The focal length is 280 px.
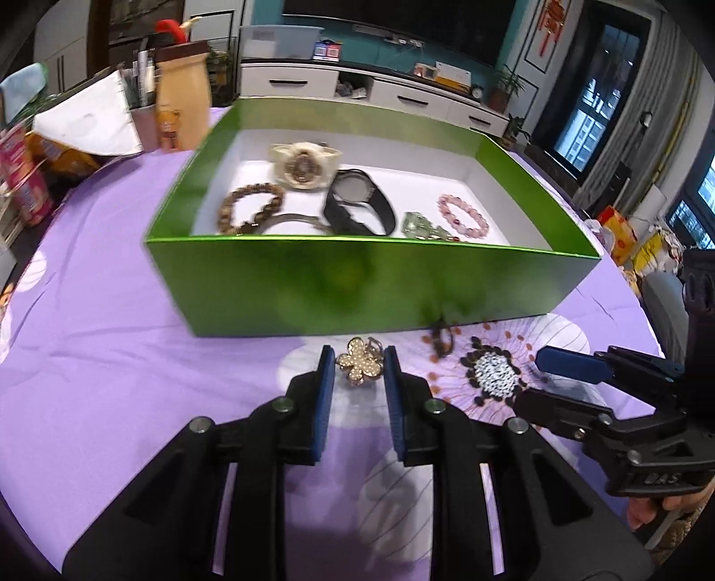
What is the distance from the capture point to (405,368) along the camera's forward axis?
0.150m

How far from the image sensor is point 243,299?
0.367 feet

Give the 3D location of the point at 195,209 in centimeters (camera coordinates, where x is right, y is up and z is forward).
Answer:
(-9.2, 4.2, 13.3)

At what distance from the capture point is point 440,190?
288 mm

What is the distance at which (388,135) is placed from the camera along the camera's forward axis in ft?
0.850

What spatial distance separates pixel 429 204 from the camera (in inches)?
10.37

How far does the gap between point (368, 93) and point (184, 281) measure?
74.87 inches

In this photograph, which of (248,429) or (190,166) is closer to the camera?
(248,429)

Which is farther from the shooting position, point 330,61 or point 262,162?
point 330,61

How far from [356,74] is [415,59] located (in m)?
0.552

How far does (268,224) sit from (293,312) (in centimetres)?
9.7

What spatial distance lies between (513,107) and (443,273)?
279.1 centimetres

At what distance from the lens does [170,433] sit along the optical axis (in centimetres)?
9.7

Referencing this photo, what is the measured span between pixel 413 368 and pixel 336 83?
1835 mm

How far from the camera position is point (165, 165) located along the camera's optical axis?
232 mm

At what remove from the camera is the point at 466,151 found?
285 mm

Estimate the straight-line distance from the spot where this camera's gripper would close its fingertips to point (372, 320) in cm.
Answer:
2.3

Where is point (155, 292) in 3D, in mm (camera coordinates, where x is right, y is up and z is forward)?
(-130, -6, 142)

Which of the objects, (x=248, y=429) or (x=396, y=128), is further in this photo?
(x=396, y=128)

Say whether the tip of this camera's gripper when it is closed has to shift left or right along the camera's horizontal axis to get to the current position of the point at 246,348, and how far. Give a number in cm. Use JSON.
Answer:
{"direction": "left", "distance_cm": 6.0}

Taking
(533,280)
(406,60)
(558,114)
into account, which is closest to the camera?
(533,280)

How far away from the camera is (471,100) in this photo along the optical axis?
159.7 cm

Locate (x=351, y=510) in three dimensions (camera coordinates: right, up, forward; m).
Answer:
(-0.003, -0.106, 0.096)

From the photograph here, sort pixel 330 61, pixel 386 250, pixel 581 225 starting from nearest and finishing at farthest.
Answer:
1. pixel 386 250
2. pixel 581 225
3. pixel 330 61

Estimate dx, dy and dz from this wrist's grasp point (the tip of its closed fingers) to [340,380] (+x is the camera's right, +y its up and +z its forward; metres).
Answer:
(-0.009, -0.016, 0.008)

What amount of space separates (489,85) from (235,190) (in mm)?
2529

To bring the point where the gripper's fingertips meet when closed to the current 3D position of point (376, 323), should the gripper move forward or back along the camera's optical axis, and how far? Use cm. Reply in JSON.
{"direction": "forward", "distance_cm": 1.9}
